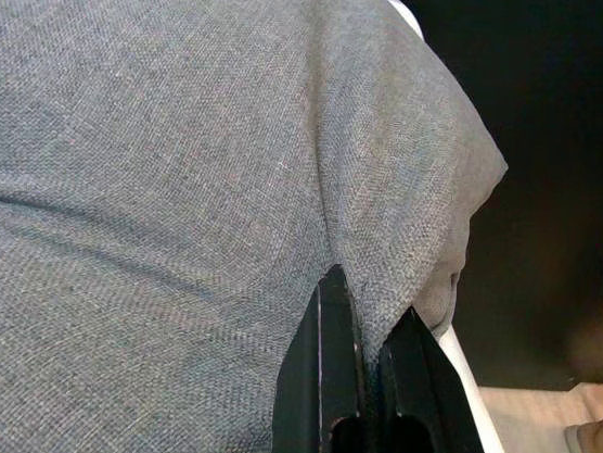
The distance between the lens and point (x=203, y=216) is 11.8 centimetres.
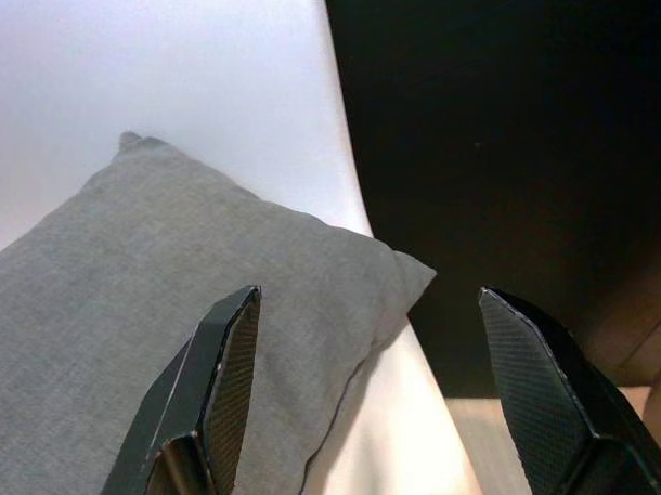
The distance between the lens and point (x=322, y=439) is 25.3 centimetres.
